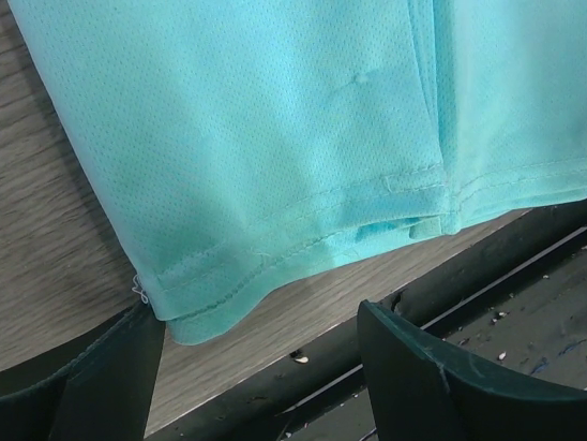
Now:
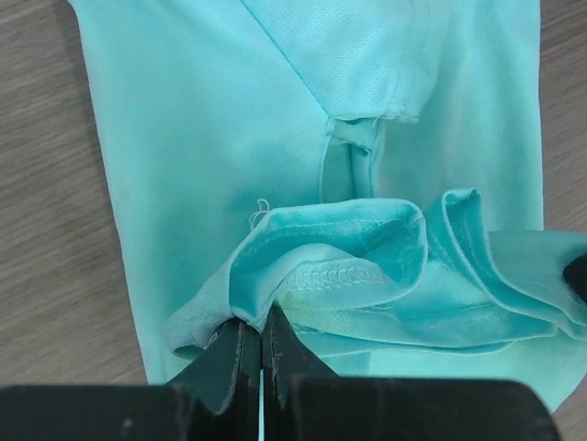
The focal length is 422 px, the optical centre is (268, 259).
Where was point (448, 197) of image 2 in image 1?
moved
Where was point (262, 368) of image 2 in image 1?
on the gripper
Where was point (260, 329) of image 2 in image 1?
on the gripper
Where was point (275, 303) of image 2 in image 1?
moved
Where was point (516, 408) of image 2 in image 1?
on the gripper
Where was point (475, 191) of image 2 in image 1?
moved
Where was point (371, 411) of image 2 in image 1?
on the gripper
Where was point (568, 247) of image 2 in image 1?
out of view
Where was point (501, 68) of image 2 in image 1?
out of view
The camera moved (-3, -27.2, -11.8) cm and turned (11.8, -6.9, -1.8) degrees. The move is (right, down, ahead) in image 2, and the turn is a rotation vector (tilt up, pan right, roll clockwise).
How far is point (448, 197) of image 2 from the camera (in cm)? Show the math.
Same point in image 1: it moved, so can't triangulate
Depth by eye ≈ 15.9 cm
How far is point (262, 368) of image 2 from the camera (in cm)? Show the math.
Same point in image 1: it moves with the camera, so can't triangulate
Depth by eye ≈ 9.0 cm
